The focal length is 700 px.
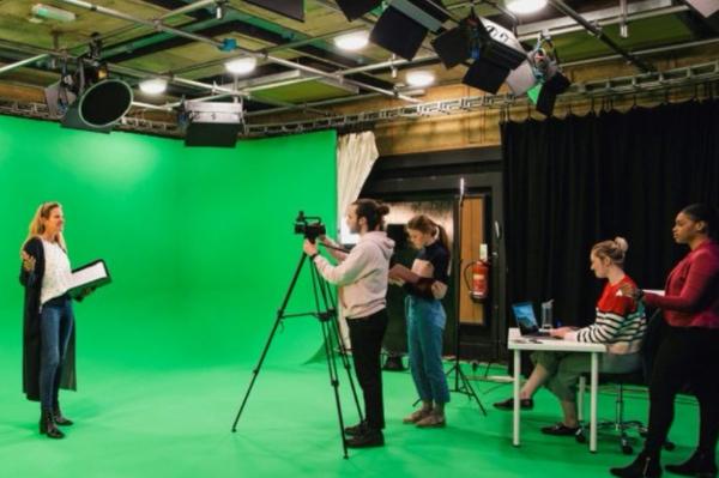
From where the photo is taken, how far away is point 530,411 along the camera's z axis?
203 inches

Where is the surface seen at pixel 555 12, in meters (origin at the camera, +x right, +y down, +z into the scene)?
(1.44, -1.66, 5.16)

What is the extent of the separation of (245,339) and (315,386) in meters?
2.14

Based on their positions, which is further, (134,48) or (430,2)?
(134,48)

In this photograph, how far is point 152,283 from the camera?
8.19 m

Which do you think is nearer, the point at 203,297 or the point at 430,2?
the point at 430,2

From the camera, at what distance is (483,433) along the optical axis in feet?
15.0

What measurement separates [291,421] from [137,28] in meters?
3.23

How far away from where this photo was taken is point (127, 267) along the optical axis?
795 centimetres

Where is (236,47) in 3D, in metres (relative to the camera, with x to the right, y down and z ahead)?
(-0.90, -1.41, 5.19)

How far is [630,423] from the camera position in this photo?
14.9 feet

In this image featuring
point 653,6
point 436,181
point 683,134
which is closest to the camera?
point 653,6

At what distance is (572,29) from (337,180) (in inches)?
136

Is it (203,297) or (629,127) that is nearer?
(629,127)

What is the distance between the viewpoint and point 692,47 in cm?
581

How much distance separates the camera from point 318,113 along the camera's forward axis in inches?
328

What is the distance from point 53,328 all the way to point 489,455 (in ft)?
9.30

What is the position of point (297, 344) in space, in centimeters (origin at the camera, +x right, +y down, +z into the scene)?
(-66, 113, 755)

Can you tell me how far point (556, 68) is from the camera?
4980mm

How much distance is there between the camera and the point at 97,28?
5508mm

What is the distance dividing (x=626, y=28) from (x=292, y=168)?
4.34 m

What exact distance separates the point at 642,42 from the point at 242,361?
4833 mm

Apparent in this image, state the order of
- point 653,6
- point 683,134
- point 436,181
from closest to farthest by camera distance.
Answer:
point 653,6, point 683,134, point 436,181
